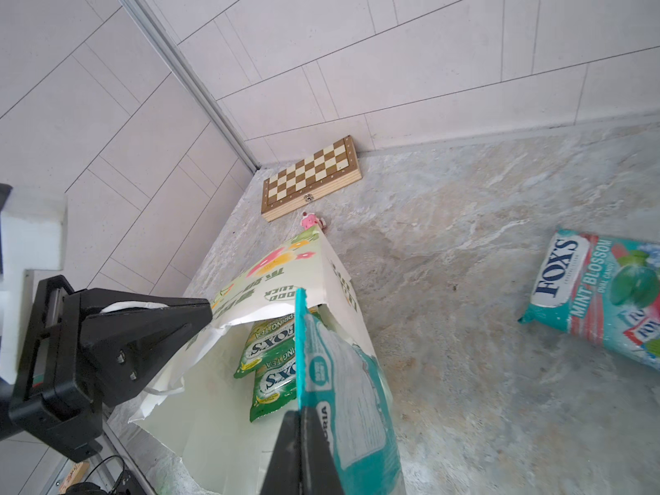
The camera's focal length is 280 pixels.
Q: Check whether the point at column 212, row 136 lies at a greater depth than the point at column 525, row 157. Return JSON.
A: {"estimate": true}
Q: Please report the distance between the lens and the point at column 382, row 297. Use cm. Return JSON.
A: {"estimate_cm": 43.7}
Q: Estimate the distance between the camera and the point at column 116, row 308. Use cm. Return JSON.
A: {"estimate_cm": 16.2}
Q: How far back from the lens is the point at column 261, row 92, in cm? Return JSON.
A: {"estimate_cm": 66.5}
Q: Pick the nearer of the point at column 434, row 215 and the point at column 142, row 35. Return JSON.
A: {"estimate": "point at column 434, row 215"}
